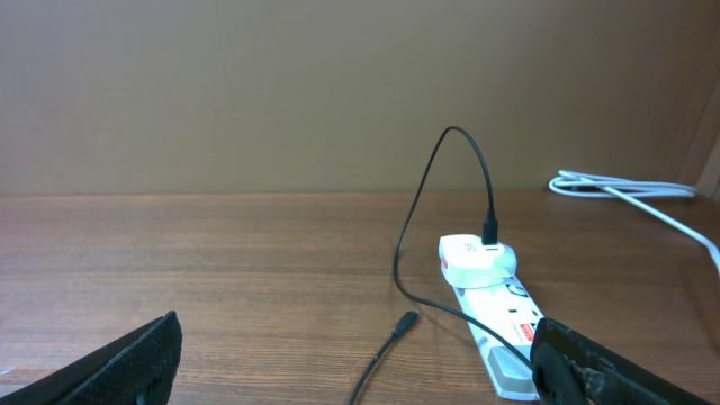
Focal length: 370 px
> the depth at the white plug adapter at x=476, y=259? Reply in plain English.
The scene depth at the white plug adapter at x=476, y=259 is 344 millimeters.
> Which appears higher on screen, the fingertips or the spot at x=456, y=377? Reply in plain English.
The fingertips are higher in the image.
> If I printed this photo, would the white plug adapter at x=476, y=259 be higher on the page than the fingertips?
Yes.
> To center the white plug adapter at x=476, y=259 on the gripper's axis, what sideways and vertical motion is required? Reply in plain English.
The in-plane displacement from the gripper axis to the white plug adapter at x=476, y=259 amounts to 111 millimeters to the right and 121 millimeters down.
